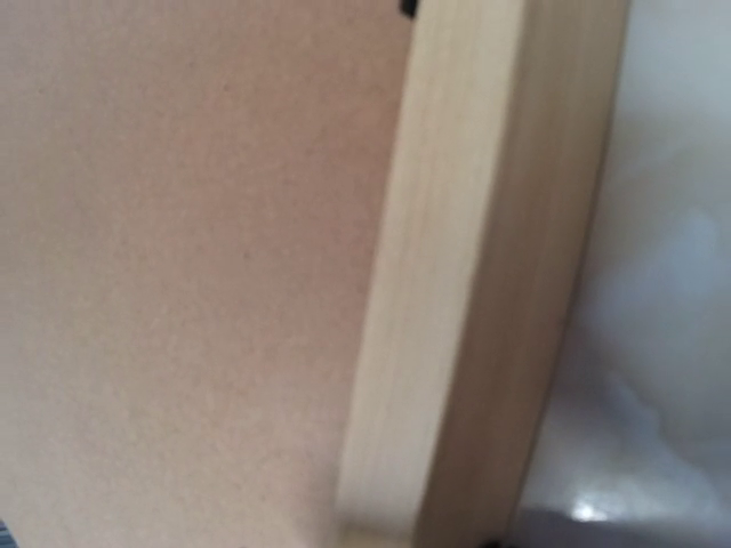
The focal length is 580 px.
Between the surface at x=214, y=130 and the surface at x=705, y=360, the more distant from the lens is the surface at x=214, y=130.
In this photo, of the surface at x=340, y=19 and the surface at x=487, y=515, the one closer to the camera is the surface at x=487, y=515.
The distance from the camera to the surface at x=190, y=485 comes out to 5.7 inches.
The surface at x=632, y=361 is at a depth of 3.1 inches.
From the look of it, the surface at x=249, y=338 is 5.2 inches from the camera.
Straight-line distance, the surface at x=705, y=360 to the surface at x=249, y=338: 3.7 inches.
